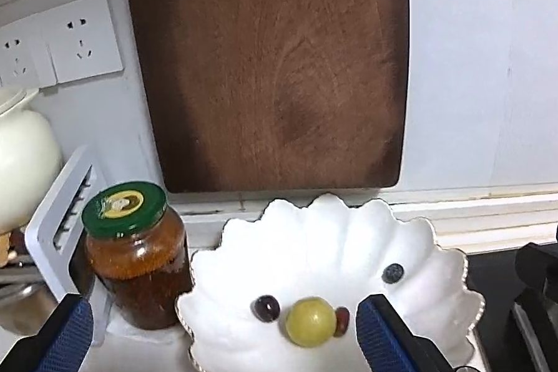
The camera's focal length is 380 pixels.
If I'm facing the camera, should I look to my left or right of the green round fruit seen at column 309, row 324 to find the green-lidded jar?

Right.

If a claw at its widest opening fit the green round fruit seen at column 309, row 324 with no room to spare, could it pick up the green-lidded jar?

No.

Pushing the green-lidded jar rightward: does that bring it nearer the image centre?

Yes.

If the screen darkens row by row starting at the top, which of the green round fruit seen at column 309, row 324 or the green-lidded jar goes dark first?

The green-lidded jar.

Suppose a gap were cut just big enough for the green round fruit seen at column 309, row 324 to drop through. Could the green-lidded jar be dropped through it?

No.

